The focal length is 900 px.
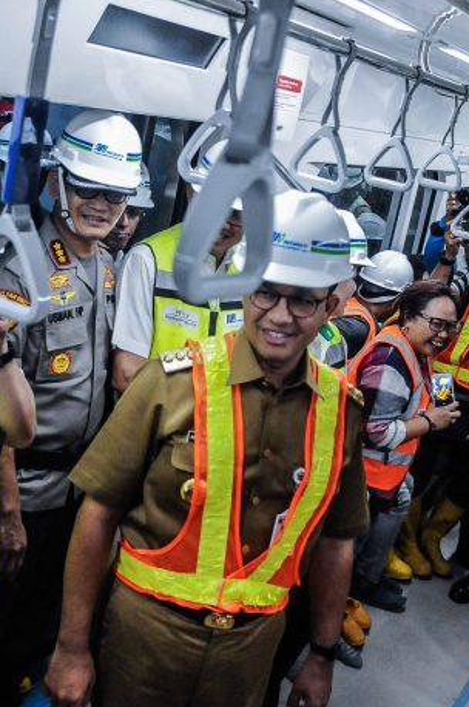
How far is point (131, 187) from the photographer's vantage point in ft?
10.8

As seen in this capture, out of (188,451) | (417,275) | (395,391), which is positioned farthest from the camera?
(417,275)

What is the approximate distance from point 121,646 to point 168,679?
154 millimetres

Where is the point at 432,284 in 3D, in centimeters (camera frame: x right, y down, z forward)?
(90, -31, 405)

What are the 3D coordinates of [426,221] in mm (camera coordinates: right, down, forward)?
(1957, -1344, 9060)

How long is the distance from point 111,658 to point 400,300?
7.45 ft

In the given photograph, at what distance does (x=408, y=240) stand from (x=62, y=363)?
20.4 ft

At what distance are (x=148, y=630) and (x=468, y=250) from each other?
4500 mm

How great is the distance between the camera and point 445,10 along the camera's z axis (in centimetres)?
289

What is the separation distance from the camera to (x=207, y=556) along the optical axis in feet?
7.80

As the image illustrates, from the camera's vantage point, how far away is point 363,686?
14.6 ft

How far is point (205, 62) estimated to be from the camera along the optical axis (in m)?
4.23

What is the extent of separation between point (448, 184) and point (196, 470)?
6.91 ft

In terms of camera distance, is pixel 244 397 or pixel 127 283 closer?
pixel 244 397

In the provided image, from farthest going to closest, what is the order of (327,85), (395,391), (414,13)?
1. (327,85)
2. (395,391)
3. (414,13)

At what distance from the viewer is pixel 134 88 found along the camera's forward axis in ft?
12.6

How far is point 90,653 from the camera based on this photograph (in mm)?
2515

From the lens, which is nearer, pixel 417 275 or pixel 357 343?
pixel 357 343

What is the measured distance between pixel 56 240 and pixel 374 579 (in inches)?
96.3

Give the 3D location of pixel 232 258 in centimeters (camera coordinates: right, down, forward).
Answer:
(-1, -38, 357)

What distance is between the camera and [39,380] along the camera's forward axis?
322cm

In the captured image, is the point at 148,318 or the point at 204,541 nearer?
the point at 204,541

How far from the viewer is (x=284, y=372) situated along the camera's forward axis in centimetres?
241
